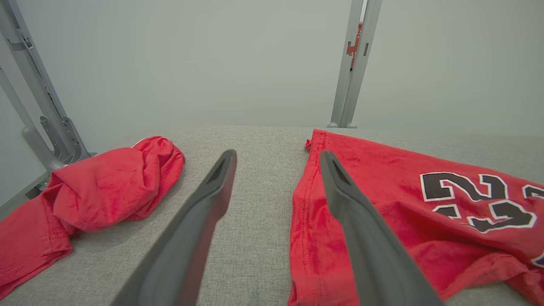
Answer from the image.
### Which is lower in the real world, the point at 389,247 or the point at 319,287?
The point at 319,287

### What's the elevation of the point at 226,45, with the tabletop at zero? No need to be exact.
4 inches

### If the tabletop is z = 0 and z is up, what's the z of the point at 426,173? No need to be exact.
1 inch

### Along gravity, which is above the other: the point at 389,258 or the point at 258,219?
The point at 389,258

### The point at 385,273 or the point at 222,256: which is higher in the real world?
The point at 385,273

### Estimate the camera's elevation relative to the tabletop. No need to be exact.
7 inches

